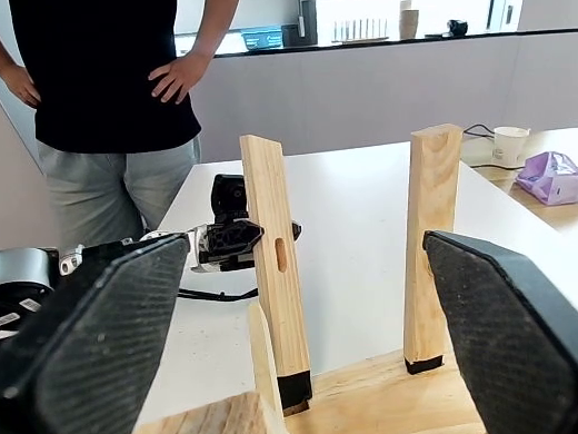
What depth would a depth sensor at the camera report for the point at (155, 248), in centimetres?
Maybe 8.4 cm.
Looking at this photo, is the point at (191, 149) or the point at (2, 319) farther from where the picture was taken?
The point at (191, 149) is more distant.
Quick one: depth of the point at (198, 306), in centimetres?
47.8 cm, roughly.
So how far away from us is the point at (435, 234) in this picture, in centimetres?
Approximately 9.8 cm.
